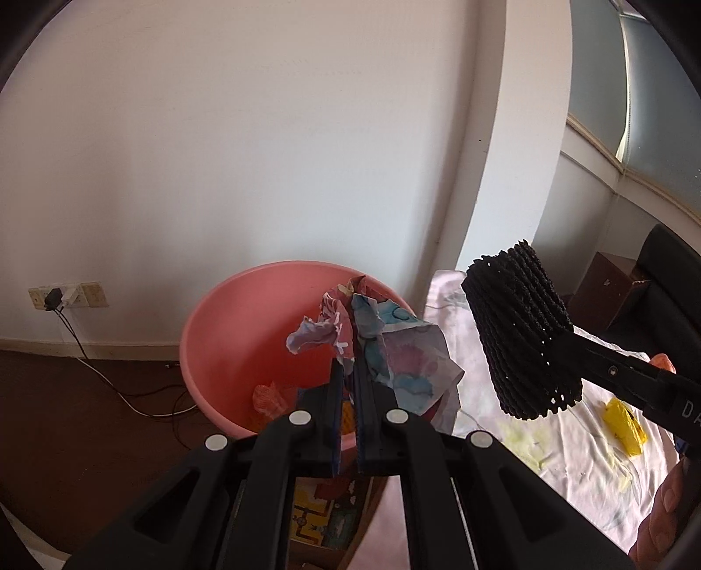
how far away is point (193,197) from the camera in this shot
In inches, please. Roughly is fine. About 20 in
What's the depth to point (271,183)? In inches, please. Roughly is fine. About 21 in
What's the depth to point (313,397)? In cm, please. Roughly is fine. About 9 cm
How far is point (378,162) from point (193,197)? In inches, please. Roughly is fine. About 17 in
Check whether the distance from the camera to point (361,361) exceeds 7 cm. Yes
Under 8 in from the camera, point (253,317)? No
